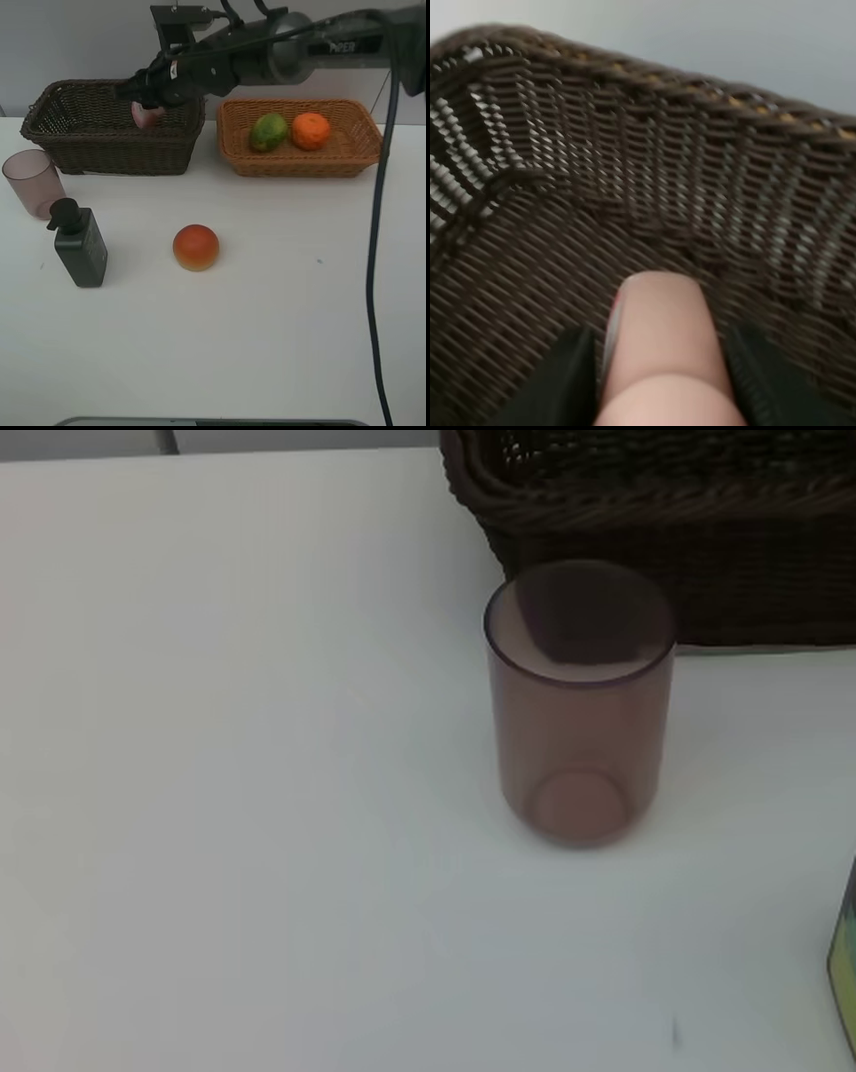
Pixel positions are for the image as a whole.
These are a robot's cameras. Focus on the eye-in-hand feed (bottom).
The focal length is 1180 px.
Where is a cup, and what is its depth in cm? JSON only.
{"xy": [580, 700], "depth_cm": 40.2}
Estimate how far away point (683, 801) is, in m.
0.491
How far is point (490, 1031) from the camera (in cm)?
41.8
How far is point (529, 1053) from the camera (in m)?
0.414
